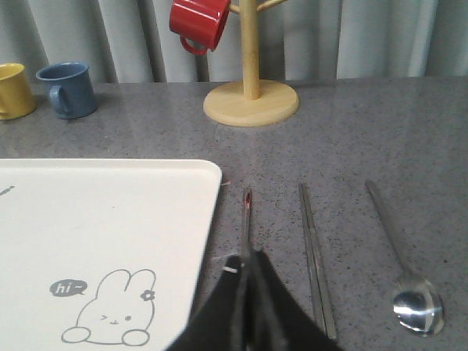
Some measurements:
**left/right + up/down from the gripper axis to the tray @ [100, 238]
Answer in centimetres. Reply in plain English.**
In gripper coordinates, pointing the fingers straight at the tray @ [100, 238] calls for a shift of 14.1 cm left and 11.5 cm down.

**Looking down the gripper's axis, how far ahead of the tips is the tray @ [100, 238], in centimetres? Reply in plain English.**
For the fingertips to be even with the tray @ [100, 238], the arm must advance 23.1 cm.

